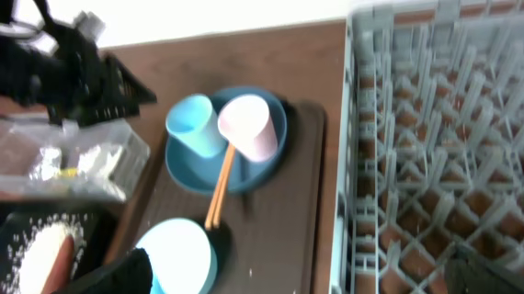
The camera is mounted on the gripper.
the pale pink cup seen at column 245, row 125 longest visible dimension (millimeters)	101
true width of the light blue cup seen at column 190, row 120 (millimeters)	67
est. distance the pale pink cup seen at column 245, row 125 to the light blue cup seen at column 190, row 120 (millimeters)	107
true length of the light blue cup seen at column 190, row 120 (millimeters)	100
